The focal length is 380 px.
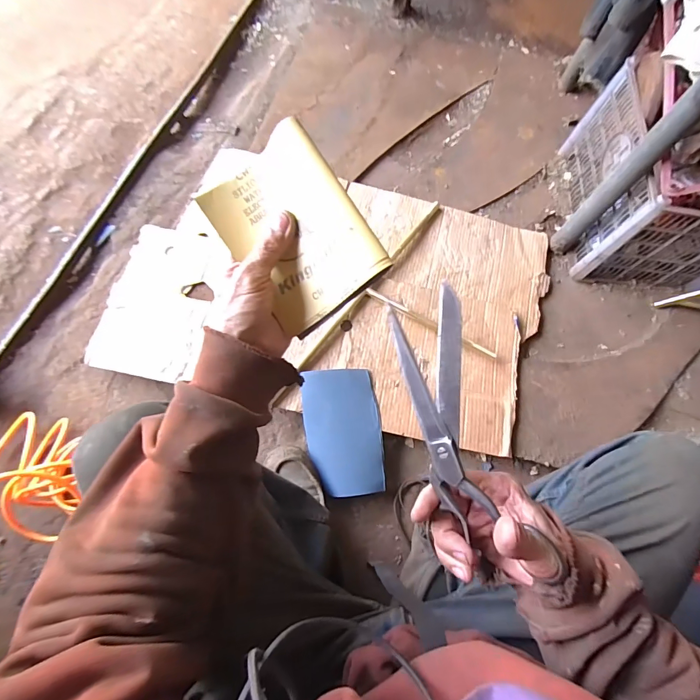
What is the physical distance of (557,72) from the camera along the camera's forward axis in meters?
1.02

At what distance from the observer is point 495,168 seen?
0.93 meters

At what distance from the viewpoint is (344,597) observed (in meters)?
0.41

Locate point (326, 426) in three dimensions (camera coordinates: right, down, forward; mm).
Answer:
(-41, 137, 687)

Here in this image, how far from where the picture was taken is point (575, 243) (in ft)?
2.77

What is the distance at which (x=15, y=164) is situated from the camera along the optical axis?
88.4 cm

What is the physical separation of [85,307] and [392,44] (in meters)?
1.00

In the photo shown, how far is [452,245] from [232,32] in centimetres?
85.2

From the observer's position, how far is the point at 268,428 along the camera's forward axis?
72.7 cm

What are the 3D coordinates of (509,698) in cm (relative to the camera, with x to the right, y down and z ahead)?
(8.9, 19.5, 21.3)

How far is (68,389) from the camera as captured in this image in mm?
704

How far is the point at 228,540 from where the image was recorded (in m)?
0.30

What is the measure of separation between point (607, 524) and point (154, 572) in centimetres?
44.0

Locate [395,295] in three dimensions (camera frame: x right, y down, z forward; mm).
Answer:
(95, -113, 794)

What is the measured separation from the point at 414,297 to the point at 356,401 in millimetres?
258

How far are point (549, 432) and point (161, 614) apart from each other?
27.66 inches

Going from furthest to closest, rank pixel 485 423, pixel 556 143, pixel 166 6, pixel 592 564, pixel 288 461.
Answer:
pixel 166 6 > pixel 556 143 > pixel 485 423 > pixel 288 461 > pixel 592 564

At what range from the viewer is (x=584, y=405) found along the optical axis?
0.76 metres

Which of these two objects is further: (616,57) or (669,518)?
(616,57)

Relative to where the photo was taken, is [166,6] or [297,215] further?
[166,6]

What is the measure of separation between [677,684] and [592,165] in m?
0.90

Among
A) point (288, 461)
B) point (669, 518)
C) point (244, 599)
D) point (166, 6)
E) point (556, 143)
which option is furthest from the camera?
point (166, 6)

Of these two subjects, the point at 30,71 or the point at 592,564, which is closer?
the point at 592,564
